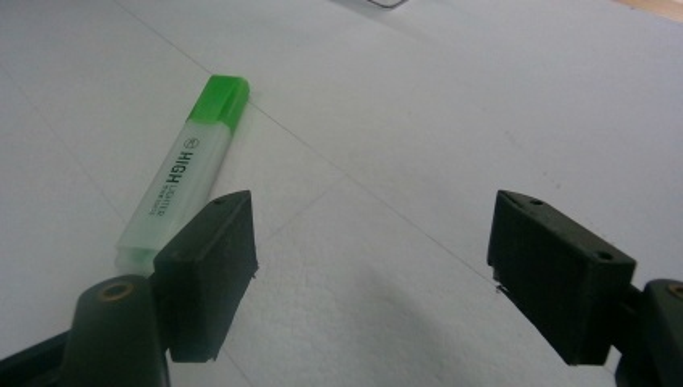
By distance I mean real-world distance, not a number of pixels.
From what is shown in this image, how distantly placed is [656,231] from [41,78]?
35.8 centimetres

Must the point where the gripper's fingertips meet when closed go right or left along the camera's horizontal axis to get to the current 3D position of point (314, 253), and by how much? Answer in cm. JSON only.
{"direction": "left", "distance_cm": 2.0}

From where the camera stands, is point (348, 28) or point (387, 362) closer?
point (387, 362)

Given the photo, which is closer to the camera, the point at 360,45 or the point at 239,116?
the point at 239,116

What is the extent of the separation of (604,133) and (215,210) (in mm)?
223

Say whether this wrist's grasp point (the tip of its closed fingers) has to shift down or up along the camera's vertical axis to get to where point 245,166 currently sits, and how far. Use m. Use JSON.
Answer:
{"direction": "up", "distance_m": 0.020}

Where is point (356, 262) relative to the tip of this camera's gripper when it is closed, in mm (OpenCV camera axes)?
(-2, 23, 40)

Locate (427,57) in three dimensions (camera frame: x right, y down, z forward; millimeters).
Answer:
(60, -94, 243)

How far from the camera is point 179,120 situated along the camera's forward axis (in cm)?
20.1

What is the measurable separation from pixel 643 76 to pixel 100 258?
33.9 cm

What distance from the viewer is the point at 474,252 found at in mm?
156

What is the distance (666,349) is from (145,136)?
0.718 ft

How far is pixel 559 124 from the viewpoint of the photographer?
206 millimetres

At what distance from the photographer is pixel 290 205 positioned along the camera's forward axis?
16.8 centimetres

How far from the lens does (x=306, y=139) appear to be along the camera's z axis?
0.194 meters

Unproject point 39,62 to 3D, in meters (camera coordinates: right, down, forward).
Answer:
(-0.200, -0.087, 0.231)

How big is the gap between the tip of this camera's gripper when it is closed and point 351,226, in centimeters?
5.1

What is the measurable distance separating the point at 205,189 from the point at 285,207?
38mm

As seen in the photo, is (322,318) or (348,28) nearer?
(322,318)

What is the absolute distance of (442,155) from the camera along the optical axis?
190mm

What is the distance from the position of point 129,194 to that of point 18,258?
0.162 ft

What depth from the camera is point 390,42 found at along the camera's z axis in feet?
0.828

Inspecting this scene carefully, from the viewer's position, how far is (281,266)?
150 mm

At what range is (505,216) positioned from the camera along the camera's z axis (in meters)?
0.091

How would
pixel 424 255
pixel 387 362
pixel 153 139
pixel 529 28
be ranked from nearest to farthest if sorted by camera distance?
1. pixel 387 362
2. pixel 424 255
3. pixel 153 139
4. pixel 529 28

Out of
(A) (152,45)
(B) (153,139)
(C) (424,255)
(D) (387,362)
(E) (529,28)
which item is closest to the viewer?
(D) (387,362)

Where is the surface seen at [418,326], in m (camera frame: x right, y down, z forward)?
(0.030, 0.052, 0.137)
